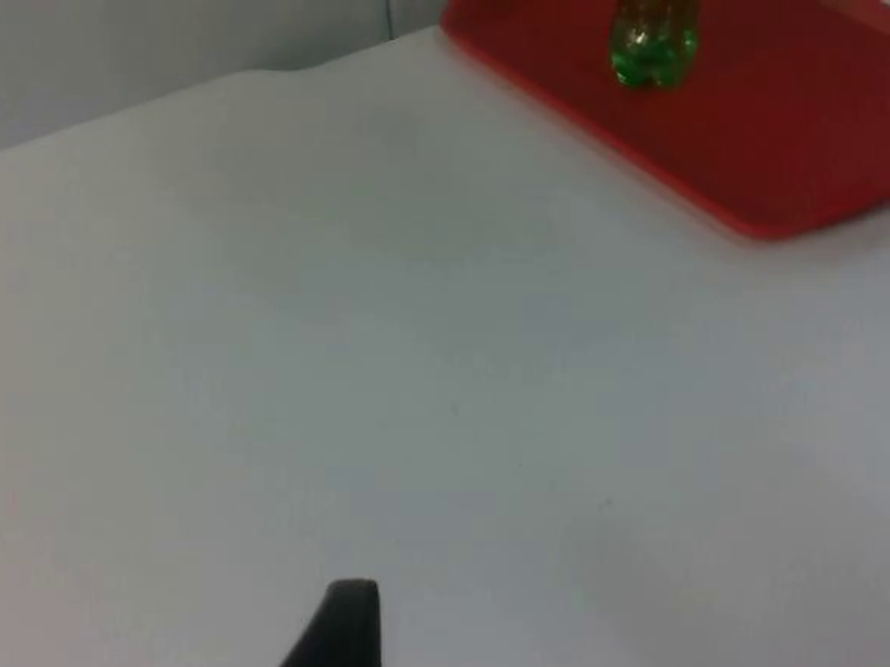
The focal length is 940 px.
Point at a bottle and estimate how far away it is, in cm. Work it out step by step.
Pixel: (655, 43)
Endpoints: (608, 44), (697, 44)
Apparent size = 697 - 608 = 89 px
Actual size ≈ 6.0 cm
Depth = focal length * actual size / apparent size = 940 * 6.0 / 89 = 63.4 cm
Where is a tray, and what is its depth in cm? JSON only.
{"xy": [768, 138], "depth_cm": 62.5}
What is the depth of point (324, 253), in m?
0.594
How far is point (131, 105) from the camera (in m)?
0.721
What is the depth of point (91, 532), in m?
0.471
